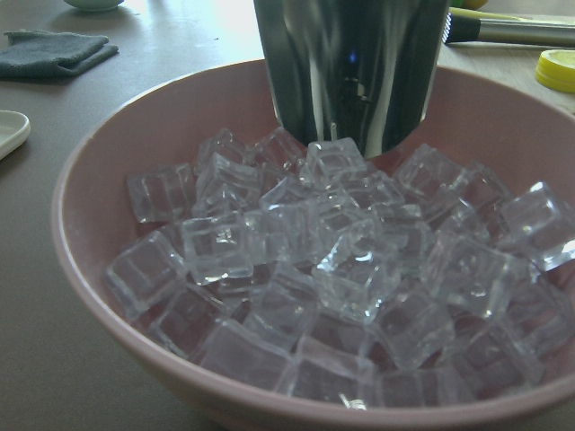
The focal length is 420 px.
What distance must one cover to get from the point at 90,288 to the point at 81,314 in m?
0.125

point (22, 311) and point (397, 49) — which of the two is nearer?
point (397, 49)

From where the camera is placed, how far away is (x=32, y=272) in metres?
0.236

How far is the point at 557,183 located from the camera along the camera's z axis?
0.172 metres

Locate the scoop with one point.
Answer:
(350, 72)

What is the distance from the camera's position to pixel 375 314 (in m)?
0.133

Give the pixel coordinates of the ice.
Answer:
(341, 260)

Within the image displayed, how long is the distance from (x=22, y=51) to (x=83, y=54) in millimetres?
82

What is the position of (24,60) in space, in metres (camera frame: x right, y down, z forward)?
(-0.290, -0.174, 0.458)

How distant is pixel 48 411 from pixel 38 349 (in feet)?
0.113

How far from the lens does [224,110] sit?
0.222 meters

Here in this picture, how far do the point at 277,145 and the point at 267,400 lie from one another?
0.544 ft

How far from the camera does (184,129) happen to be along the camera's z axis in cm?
20.8

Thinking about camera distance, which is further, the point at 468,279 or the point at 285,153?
the point at 285,153

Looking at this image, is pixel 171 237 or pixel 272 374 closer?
pixel 272 374

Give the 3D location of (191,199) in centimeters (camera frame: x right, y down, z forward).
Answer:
(-4.5, -0.9, 19.5)

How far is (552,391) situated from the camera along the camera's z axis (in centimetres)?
8.2

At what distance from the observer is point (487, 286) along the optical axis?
0.136m

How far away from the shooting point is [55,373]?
189 millimetres
